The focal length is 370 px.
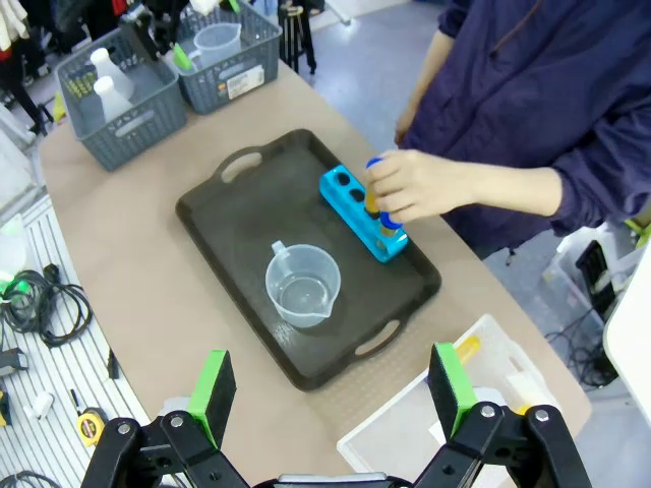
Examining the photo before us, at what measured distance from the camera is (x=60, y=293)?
26.62 inches

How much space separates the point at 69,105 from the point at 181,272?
44.3 centimetres

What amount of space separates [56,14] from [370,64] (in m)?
1.769

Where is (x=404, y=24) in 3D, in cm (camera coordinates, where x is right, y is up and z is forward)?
(55.8, 161.5, 225.6)

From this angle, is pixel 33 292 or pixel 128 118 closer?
pixel 128 118

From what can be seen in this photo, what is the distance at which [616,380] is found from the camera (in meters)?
1.379

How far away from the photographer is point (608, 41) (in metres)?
0.321

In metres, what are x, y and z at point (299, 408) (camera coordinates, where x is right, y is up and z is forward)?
(-0.040, -0.233, 0.513)

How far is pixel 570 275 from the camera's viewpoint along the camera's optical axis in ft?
4.929

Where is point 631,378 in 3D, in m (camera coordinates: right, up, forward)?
(0.641, -0.269, 0.549)

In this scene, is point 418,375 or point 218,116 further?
point 218,116

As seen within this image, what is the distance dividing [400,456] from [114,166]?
0.730 metres

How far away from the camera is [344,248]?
0.605 meters

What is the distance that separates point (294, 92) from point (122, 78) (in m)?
0.393

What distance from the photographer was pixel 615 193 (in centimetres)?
41.0

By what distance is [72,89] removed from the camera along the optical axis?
0.670 meters

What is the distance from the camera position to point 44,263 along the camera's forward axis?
701mm

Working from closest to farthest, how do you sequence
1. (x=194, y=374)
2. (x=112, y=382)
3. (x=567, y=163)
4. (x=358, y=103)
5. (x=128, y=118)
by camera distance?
(x=567, y=163) < (x=194, y=374) < (x=128, y=118) < (x=112, y=382) < (x=358, y=103)

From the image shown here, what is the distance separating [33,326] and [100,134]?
1.519ft

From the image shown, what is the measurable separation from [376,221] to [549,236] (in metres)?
1.545

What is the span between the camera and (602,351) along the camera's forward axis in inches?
56.10

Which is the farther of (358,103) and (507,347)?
(358,103)

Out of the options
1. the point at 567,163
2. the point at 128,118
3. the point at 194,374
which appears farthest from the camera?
the point at 128,118
